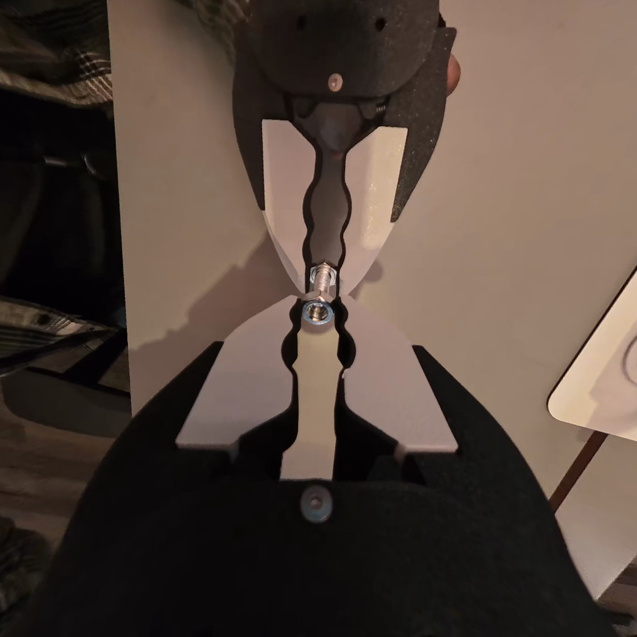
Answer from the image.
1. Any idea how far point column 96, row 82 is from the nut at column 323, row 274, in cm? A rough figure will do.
That's roughly 31 centimeters.
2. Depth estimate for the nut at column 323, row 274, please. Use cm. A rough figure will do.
About 16 centimeters.
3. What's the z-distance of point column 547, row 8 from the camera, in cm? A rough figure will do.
Approximately 21 centimeters.
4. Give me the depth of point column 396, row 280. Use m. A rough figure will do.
It's roughly 0.28 meters from the lens.
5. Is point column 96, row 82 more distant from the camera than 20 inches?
no
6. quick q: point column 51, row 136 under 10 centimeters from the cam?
no
